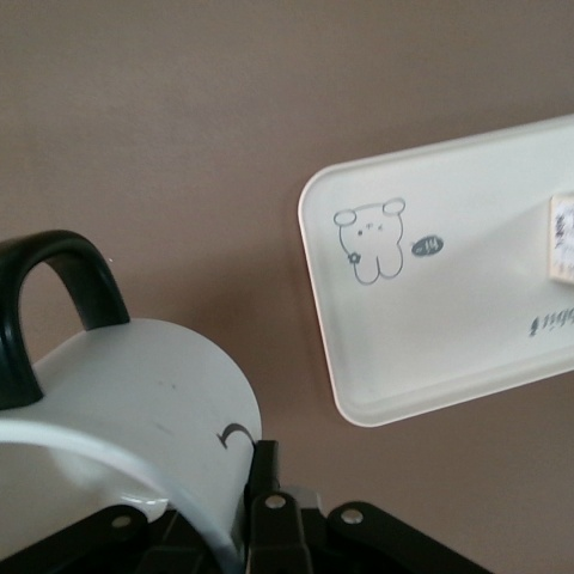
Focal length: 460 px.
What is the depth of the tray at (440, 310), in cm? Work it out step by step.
Actual span ~ 22.3 cm
Edges: (465, 137), (517, 384)
Apparent span = sqrt((517 - 465)**2 + (384 - 137)**2) = 252 px
Depth = focal length * actual span / apparent span = 460 * 22.3 / 252 = 40.7 cm
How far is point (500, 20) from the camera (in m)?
0.355
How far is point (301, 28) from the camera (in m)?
0.333
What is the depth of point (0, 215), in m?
0.326
